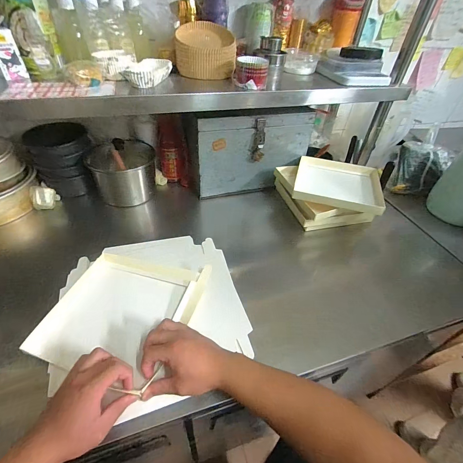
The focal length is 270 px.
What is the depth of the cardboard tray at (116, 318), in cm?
51.2
